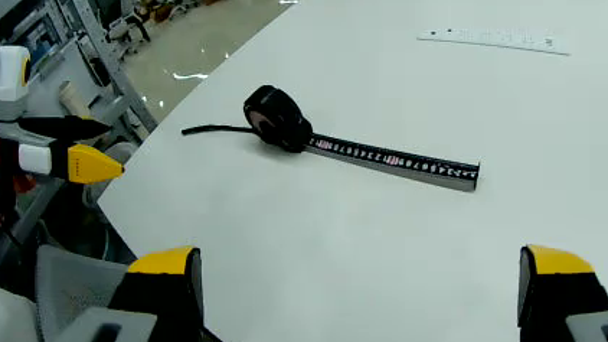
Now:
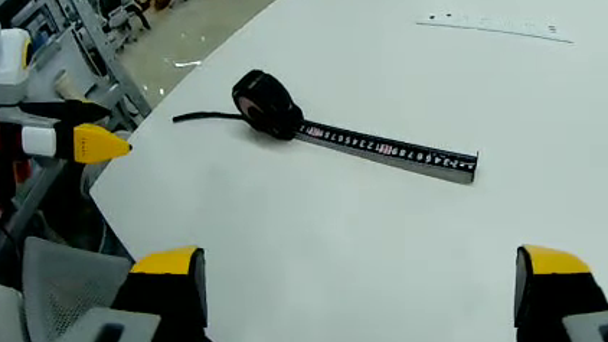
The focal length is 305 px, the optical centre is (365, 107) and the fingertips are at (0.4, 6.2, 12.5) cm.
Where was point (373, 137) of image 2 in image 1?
[381, 149]
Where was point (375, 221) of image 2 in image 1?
[383, 227]
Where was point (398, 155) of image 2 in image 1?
[404, 165]
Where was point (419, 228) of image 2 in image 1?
[425, 233]
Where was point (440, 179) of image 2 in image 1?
[443, 188]
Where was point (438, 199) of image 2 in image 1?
[441, 207]
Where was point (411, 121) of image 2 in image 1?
[415, 133]
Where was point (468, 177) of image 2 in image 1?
[471, 185]
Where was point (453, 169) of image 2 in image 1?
[456, 178]
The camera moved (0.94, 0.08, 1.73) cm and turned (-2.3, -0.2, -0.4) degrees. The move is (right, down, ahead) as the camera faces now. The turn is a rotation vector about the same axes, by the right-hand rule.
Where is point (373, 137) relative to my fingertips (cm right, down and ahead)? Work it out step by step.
Match in image 1: (381, 149)
Lens distortion: small
Without the rotation = (381, 149) rotated by (2.3, 0.2, 0.4) degrees = (382, 137)
Parallax in x = 382 − 373 = 9 px, too small to triangulate
Depth ≈ 34.7 cm
Right of the camera = (x − centre x) × depth / focal length = (373 − 365) × 34.7 / 305 = 0.9 cm
Down from the camera = (y − centre y) × depth / focal length = (137 − 107) × 34.7 / 305 = 3.4 cm
Offset = (right, down, depth) − fingertips = (0.9, 3.4, 34.7) − (0.4, 6.2, 12.5) = (0.5, -2.8, 22.2) cm
Is that point where the fingertips would close? no
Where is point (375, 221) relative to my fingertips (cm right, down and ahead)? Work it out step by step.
Match in image 1: (383, 227)
Lens distortion: small
Without the rotation = (383, 227) rotated by (2.3, 0.2, 0.4) degrees = (383, 213)
Parallax in x = 383 − 375 = 8 px, too small to triangulate
Depth ≈ 28.5 cm
Right of the camera ≈ 1.0 cm
Down from the camera ≈ 11.2 cm
Offset = (right, down, depth) − fingertips = (1.0, 11.2, 28.5) − (0.4, 6.2, 12.5) = (0.6, 5.0, 16.0) cm
Is that point where the fingertips would close? no
